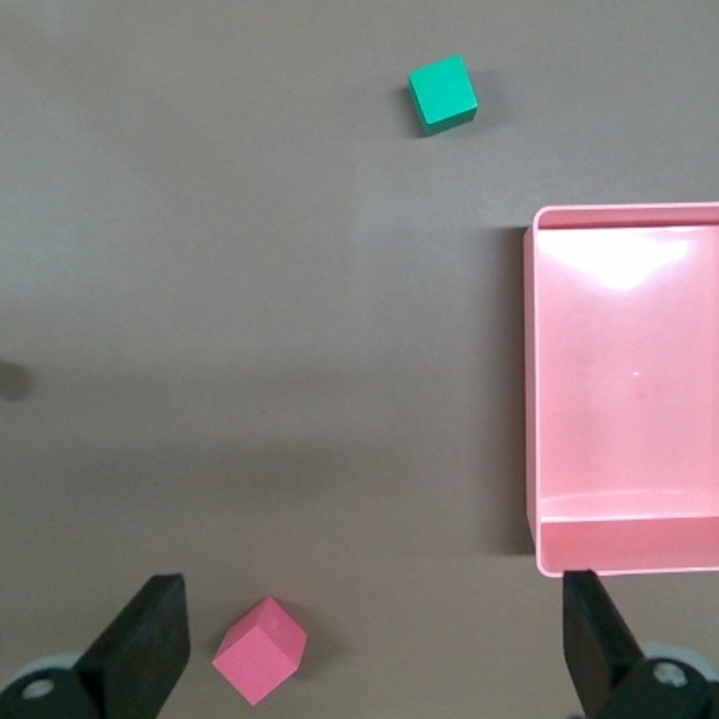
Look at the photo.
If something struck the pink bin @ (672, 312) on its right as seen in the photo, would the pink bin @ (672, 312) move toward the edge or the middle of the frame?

The middle.

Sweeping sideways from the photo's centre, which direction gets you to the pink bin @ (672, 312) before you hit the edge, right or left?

Right.

